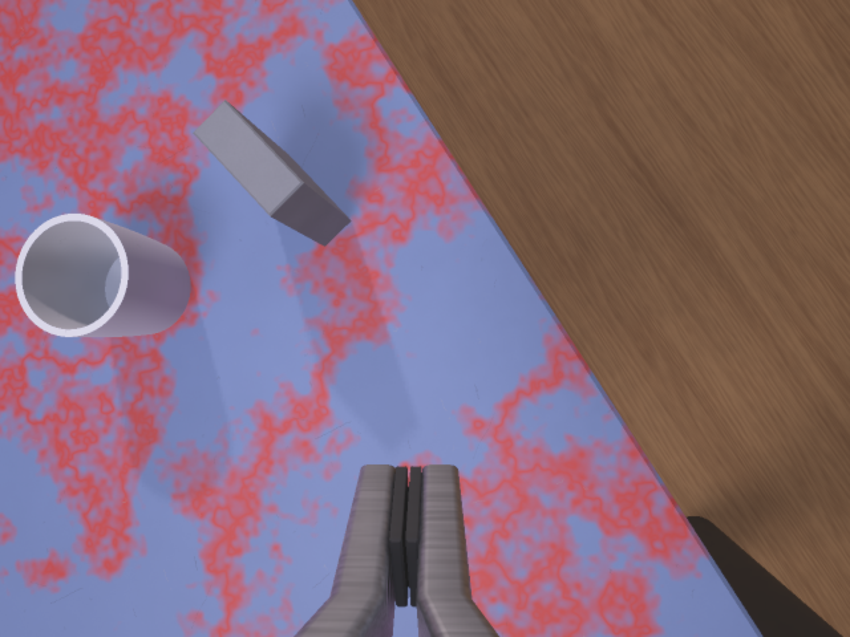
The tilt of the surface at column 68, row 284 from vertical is 2 deg.
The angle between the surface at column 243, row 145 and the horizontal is 0 deg.
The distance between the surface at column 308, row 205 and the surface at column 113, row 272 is 12.8 cm.
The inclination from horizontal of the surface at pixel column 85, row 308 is 87 deg.
